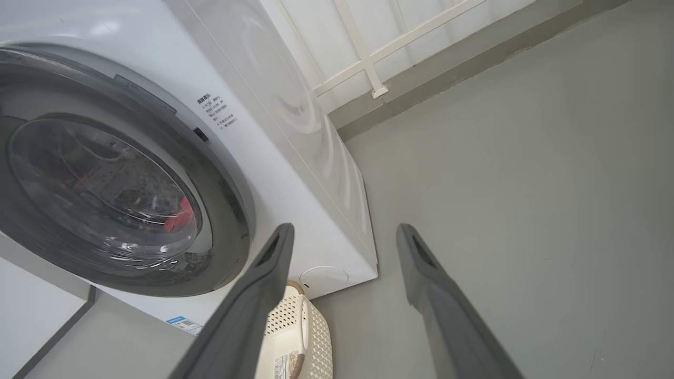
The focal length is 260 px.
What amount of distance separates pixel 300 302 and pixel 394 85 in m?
1.195

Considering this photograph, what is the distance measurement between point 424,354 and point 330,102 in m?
1.301

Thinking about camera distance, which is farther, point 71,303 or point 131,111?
point 71,303

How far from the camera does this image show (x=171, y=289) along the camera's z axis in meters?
0.562

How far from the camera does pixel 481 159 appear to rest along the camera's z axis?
0.743m

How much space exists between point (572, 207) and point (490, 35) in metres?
1.004

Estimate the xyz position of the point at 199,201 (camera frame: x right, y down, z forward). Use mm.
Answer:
(-216, -16, 406)

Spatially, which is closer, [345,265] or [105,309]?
[345,265]

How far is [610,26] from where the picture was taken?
84.8 centimetres

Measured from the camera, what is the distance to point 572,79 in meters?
0.771

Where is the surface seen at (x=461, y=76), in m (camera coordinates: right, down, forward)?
(0.538, -0.587, 1.097)

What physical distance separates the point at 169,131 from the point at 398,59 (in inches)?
52.62

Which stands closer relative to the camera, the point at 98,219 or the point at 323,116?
the point at 98,219

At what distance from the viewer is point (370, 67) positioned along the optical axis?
1.206m

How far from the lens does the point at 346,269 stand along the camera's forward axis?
592 mm

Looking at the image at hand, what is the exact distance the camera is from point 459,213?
656 millimetres

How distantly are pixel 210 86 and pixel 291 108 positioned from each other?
21.6cm

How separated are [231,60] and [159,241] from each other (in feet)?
1.416

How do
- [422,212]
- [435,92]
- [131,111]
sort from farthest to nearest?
[435,92], [422,212], [131,111]

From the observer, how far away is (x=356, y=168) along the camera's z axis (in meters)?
0.937

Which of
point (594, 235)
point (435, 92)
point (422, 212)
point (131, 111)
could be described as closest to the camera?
point (131, 111)

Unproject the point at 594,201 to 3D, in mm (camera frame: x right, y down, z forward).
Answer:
(526, -22, 505)

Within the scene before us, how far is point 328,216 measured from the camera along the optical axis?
48.4 cm
